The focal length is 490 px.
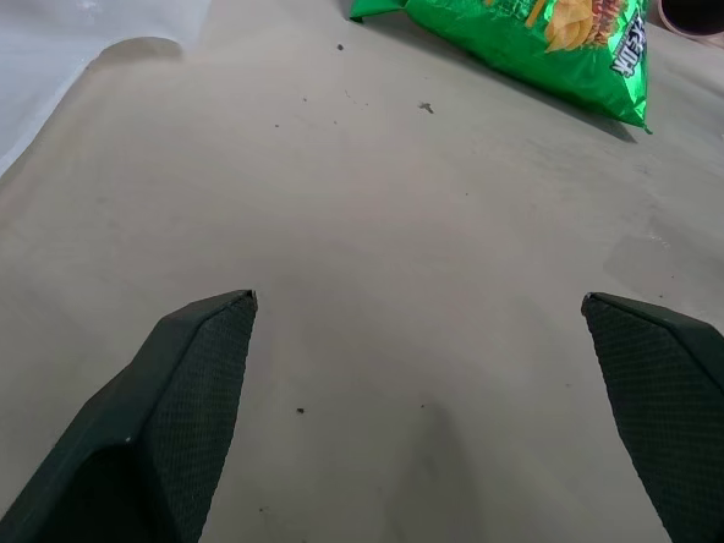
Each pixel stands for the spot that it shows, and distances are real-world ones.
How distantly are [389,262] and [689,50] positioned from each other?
1.185 feet

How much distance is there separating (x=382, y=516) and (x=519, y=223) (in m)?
0.112

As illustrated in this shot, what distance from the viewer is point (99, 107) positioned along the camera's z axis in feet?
0.498

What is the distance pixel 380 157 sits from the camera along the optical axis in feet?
0.574

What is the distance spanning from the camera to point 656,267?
0.173 meters

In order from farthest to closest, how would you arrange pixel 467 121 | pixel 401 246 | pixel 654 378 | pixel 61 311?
pixel 467 121 > pixel 401 246 > pixel 61 311 > pixel 654 378

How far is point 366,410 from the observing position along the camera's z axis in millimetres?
110

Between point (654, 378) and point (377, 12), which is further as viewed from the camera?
point (377, 12)

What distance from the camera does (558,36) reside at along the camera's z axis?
9.54 inches

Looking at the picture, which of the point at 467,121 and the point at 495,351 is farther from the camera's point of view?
the point at 467,121

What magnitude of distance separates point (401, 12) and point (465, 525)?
257mm

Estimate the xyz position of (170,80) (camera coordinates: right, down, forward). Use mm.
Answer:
(-68, -68, 170)

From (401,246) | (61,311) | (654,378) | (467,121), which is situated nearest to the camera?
(654,378)

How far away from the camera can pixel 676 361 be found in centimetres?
7.2

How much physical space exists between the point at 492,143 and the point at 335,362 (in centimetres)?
12.9

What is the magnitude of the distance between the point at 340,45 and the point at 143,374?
0.655 feet

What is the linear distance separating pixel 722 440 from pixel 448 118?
6.63 inches

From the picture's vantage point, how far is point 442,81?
8.84 inches

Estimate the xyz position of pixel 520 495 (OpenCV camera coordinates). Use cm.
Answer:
(3.4, 4.9, 10.3)

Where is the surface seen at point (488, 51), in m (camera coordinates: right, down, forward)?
(0.067, -0.117, 0.254)

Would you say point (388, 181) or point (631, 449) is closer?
point (631, 449)

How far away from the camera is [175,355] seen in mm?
67

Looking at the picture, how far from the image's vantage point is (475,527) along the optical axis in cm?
9.8
